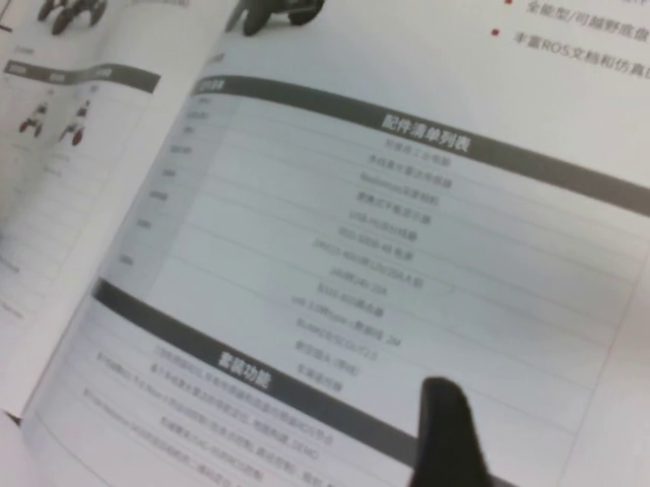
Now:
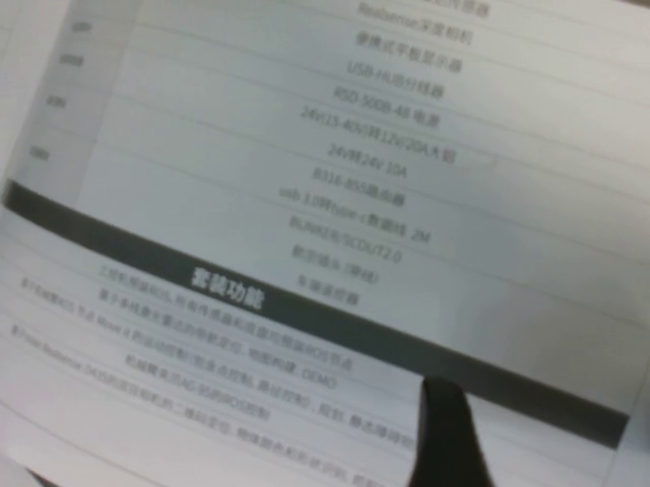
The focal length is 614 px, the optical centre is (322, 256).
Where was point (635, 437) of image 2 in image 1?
out of view
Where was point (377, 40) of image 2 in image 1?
[371, 198]
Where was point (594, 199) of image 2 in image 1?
[522, 324]
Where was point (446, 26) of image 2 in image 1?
[420, 192]
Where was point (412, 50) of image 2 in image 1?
[396, 206]
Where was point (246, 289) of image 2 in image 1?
[258, 372]
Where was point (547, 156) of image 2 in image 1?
[489, 290]
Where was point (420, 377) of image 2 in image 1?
[386, 456]
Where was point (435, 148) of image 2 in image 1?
[408, 276]
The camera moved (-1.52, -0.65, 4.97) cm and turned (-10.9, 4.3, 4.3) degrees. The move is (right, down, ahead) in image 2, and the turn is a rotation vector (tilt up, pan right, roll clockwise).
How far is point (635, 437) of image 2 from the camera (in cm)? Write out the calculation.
Match in image 1: out of view, so can't triangulate
Depth ~ 13.7 cm
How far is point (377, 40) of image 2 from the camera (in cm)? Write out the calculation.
Match in image 1: (371, 198)
Lens distortion: small
Corrected for the turn = (371, 198) rotated by (10.9, -4.3, -4.3) degrees = (317, 75)
Shift in x = 317 - 377 = -60 px
Pixels from centre = 317 - 322 = -5 px
Depth = (focal length * move right - pixels from centre * move ahead) / shift = (614 * (-1.52) - (-5) * 4.97) / (-60) = (-933.28 - (-24.85)) / (-60) = -908.43 / (-60) = 15.1 cm
